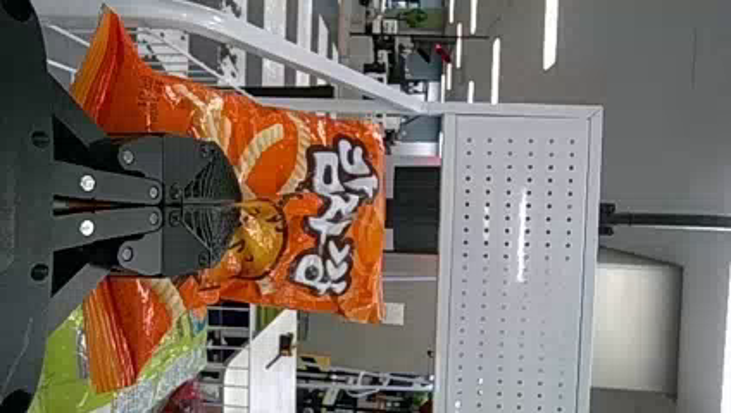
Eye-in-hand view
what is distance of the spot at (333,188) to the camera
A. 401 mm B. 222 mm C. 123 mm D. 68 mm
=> B
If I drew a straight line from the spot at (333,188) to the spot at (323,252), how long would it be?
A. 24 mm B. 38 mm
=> B
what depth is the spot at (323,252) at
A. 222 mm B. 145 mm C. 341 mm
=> A
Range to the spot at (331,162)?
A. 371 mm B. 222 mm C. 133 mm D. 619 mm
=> B
